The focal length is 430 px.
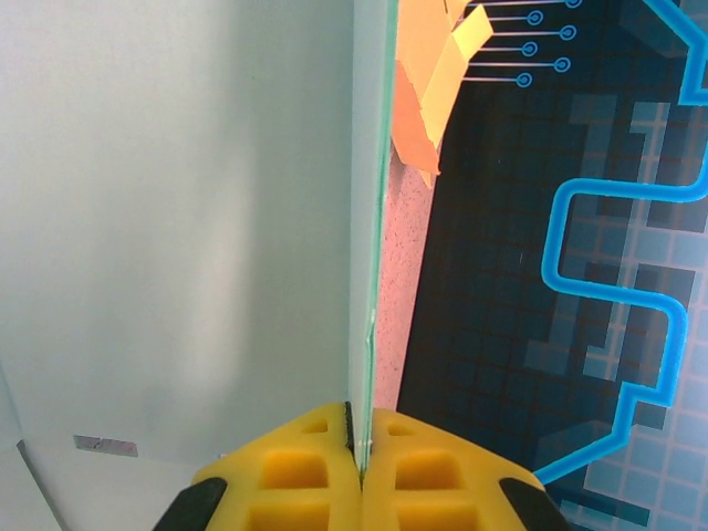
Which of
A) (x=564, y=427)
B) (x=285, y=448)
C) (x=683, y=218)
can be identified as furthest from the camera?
(x=564, y=427)

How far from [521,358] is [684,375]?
16.3 centimetres

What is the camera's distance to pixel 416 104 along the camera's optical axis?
0.902ft

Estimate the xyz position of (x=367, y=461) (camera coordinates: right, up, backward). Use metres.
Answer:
(0.002, -0.030, -0.067)

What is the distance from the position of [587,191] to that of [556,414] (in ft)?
0.85

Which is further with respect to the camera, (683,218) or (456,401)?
(456,401)

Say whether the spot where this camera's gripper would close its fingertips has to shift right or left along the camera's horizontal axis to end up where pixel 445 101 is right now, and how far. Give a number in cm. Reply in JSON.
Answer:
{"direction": "right", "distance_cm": 8.5}

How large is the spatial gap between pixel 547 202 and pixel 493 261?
9.1 cm

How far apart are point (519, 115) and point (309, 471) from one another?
0.54m

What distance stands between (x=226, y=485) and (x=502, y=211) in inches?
20.26

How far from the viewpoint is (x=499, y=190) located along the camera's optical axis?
0.53m

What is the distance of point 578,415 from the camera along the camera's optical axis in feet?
1.62

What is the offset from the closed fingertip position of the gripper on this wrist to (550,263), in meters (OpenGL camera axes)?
(0.227, 0.042, -0.413)

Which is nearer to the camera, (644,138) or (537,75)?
(644,138)

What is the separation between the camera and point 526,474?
0.209 feet

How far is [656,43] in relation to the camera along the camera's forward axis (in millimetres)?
467

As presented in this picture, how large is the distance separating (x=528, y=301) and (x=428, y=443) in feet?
1.58

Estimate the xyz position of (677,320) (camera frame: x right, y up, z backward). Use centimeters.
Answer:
(34.6, -5.4, -46.0)

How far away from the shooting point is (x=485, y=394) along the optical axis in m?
0.53

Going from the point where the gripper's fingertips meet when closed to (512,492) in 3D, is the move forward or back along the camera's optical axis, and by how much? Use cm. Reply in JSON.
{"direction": "back", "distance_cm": 3.5}

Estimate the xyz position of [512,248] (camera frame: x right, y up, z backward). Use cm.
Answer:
(18.9, 2.6, -52.1)

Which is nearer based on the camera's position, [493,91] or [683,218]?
[683,218]

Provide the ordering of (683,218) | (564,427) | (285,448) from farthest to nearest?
(564,427) > (683,218) > (285,448)

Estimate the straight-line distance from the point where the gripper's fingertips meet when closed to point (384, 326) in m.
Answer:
0.36

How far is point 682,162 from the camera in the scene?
45.8cm

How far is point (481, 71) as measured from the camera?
0.53m

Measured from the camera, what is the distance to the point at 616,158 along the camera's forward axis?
0.48m
